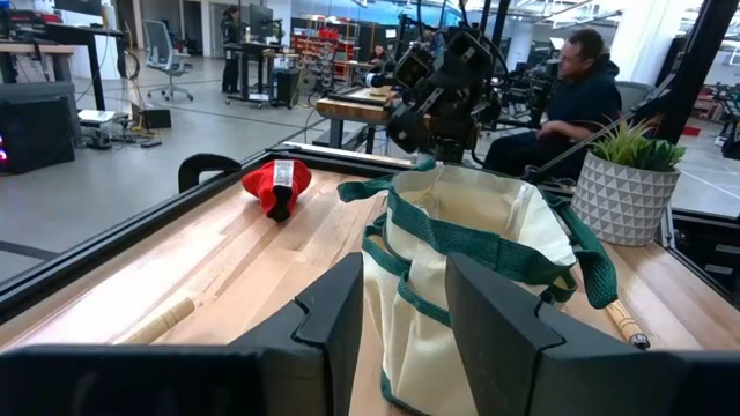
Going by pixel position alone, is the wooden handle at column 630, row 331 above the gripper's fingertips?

No.

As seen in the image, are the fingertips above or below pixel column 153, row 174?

Below.

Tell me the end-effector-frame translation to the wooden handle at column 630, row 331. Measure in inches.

Right by 9.9 inches / down by 7.4 inches / forward by 8.5 inches.

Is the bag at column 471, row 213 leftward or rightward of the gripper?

Right.

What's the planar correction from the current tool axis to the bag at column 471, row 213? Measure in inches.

Right by 3.5 inches / down by 3.0 inches.

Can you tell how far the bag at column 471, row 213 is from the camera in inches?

15.0 inches.

